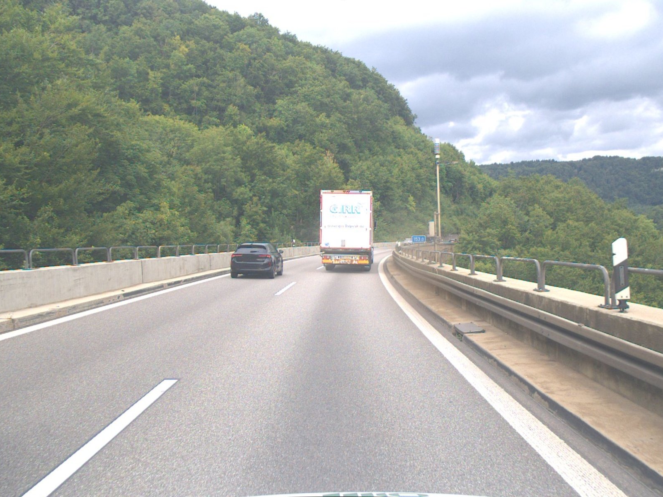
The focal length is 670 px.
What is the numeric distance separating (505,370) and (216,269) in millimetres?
23432

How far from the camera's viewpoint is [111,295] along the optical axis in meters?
16.3

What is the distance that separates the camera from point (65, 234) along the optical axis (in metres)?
21.4

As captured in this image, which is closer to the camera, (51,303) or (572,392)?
(572,392)

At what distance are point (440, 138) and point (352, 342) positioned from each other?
1140 centimetres

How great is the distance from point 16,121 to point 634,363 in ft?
70.9

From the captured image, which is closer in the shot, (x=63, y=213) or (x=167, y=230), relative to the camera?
(x=63, y=213)

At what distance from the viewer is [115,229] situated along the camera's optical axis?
24.8 metres

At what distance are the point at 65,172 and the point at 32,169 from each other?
1.85m

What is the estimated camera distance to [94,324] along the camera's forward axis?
12.2m

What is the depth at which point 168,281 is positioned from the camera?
2143cm

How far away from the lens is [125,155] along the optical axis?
105ft

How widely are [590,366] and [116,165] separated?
28696 millimetres

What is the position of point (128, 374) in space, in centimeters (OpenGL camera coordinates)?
(-234, -139, -778)

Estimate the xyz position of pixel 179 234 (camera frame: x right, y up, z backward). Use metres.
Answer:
(-6.87, 0.61, -30.27)

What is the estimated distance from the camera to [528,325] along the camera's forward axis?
9.28 m

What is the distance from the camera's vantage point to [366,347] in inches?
387

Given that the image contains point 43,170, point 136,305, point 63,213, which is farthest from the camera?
point 63,213

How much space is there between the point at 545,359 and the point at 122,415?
4.89m

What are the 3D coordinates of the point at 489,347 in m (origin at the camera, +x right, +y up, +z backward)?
(2.16, -1.29, -9.12)

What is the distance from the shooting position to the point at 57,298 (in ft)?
48.3

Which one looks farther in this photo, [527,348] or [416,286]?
[416,286]

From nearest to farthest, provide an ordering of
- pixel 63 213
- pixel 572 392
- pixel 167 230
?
1. pixel 572 392
2. pixel 63 213
3. pixel 167 230
